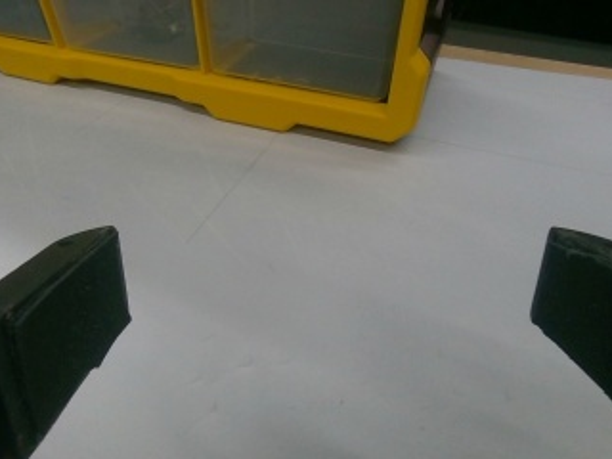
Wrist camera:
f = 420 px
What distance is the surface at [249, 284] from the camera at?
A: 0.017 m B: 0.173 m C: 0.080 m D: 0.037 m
B
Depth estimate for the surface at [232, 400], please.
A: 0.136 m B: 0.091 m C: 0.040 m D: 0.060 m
A
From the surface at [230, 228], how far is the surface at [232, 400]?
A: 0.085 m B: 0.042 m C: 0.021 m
A
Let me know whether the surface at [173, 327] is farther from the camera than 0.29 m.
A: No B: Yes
A
